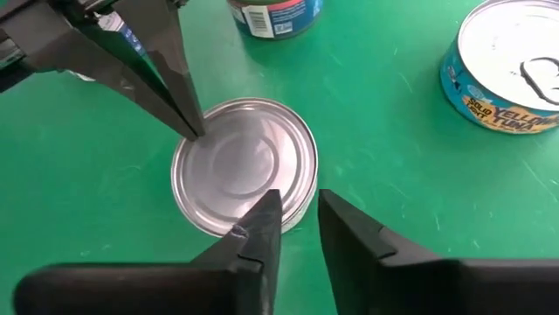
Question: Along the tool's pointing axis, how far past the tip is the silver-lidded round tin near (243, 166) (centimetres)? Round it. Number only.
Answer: 5

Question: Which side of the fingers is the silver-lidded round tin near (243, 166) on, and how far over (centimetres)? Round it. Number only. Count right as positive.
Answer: -3

